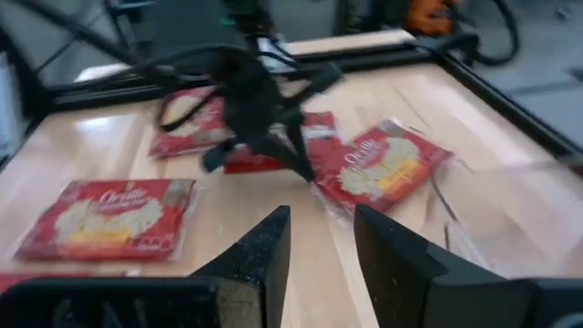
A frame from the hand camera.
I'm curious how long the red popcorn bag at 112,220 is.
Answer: about 160mm
